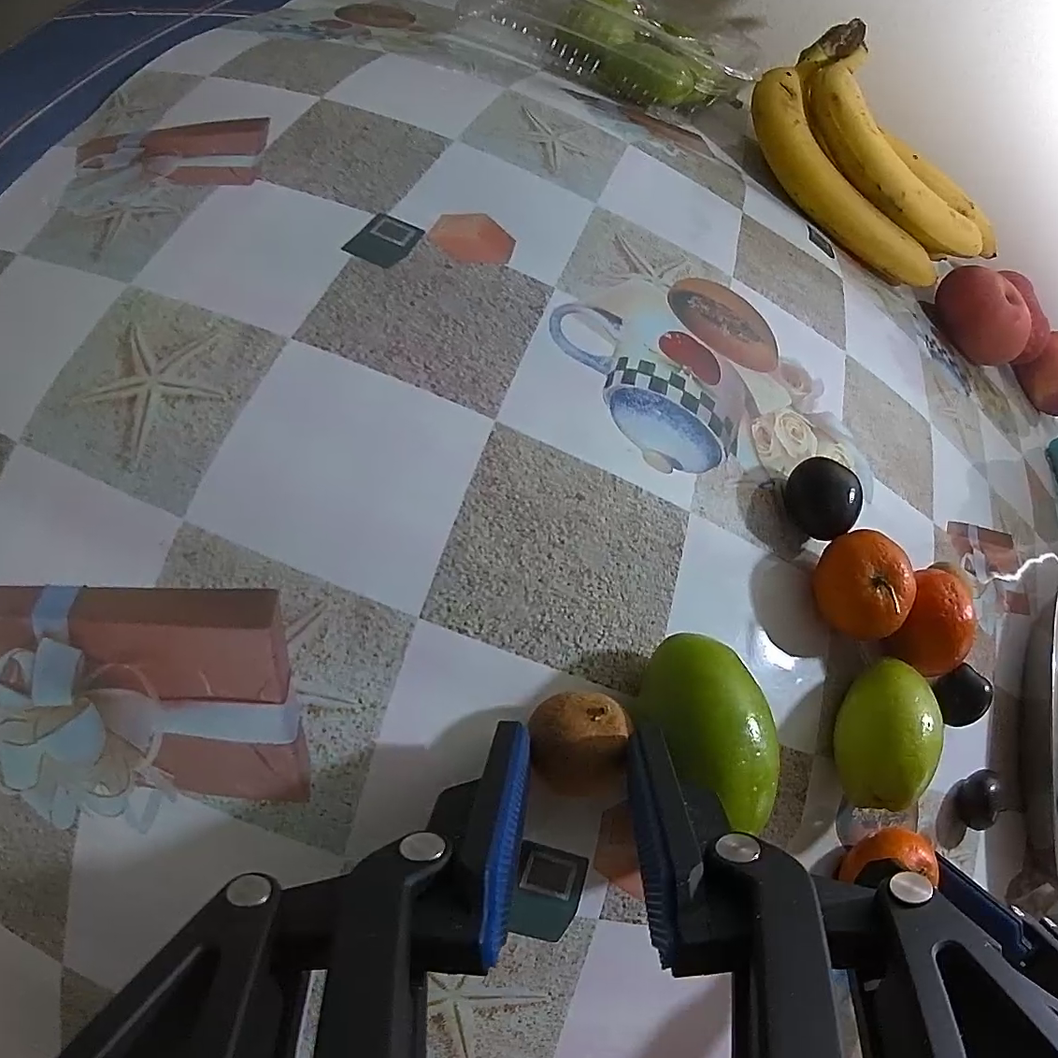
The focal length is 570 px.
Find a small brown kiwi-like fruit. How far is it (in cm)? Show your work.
Location: (579, 732)
Edges: (579, 693), (579, 795)
Size in pixels = 795 − 693 = 102 px
Physical size ≈ 2.4 cm
Depth = focal length × physical size ÷ size in pixels = 570 × 2.4 ÷ 102 = 13.4 cm
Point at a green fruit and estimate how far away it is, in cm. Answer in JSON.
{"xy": [699, 690], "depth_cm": 13.0}
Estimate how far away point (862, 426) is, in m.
0.227
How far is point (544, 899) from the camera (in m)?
0.130
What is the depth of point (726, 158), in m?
0.262
